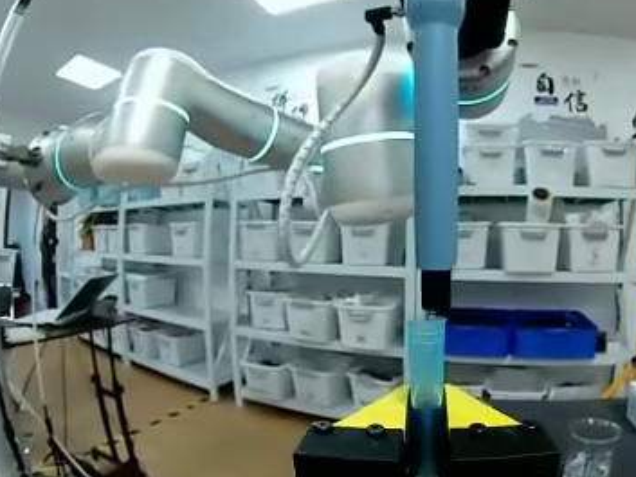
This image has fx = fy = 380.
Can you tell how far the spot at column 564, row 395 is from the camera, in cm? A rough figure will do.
about 160 centimetres
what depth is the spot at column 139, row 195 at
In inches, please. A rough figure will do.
about 129 inches
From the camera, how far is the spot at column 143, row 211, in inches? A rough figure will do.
about 140 inches
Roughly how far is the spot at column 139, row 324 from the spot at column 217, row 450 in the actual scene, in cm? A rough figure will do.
about 176 centimetres
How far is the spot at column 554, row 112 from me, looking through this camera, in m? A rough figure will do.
about 1.99 metres
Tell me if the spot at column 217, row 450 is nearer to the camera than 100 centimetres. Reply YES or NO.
NO
